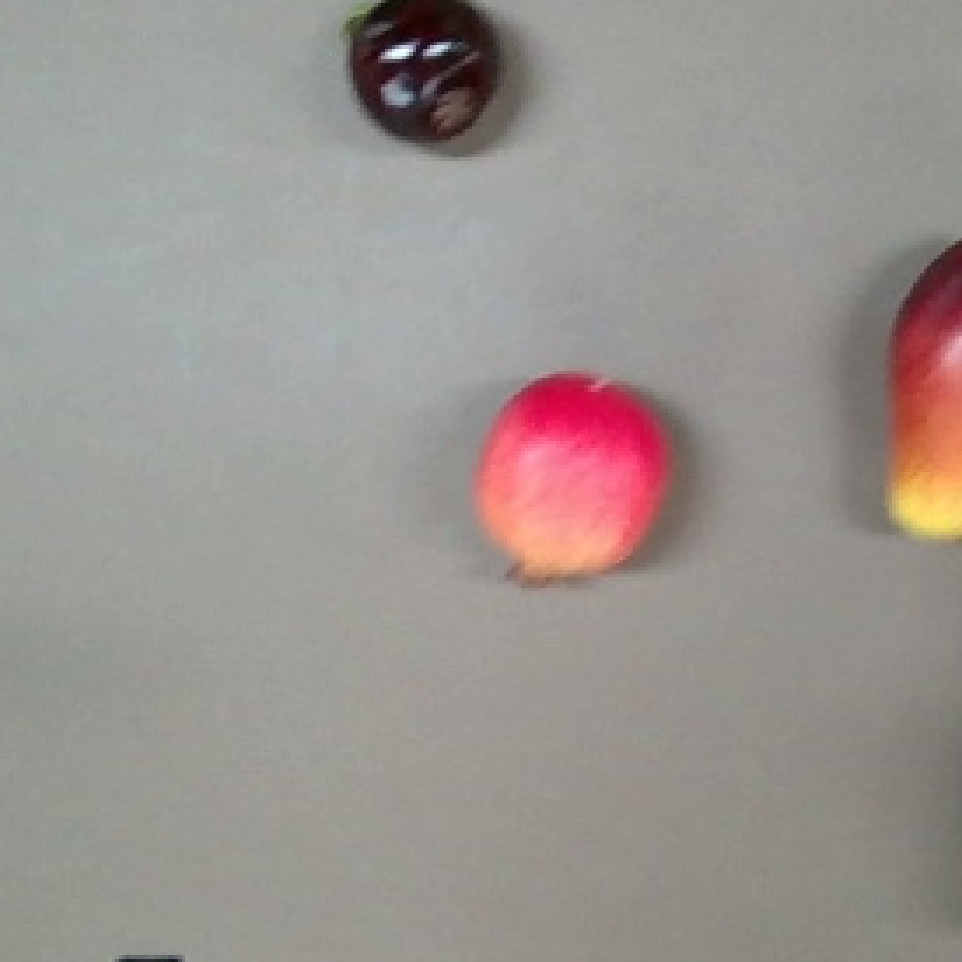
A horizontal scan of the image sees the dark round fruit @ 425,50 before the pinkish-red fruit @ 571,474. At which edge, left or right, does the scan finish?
right
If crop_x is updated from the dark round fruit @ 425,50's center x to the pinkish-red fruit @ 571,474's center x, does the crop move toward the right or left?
right
